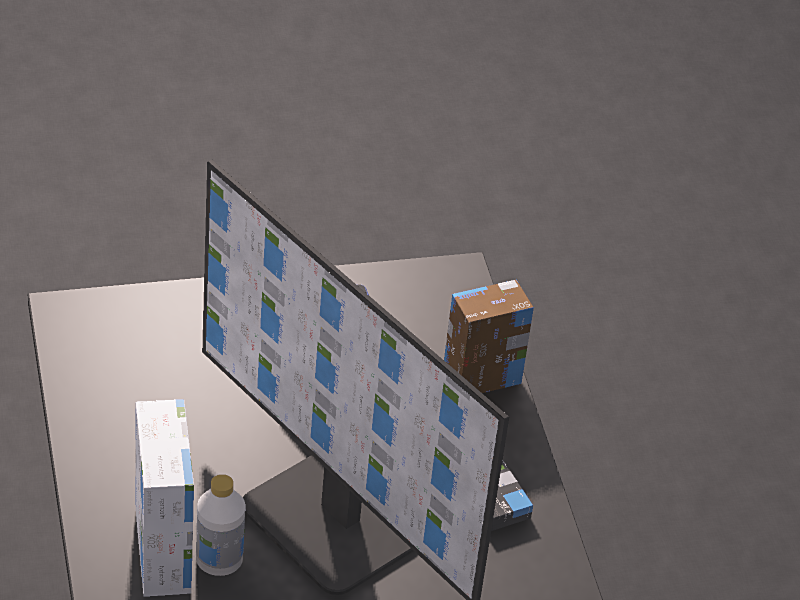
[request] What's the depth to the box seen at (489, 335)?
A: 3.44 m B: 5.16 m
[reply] A: 3.44 m
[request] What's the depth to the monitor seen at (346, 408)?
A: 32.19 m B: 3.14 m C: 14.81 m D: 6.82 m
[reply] B: 3.14 m
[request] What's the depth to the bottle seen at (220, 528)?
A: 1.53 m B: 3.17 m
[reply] B: 3.17 m
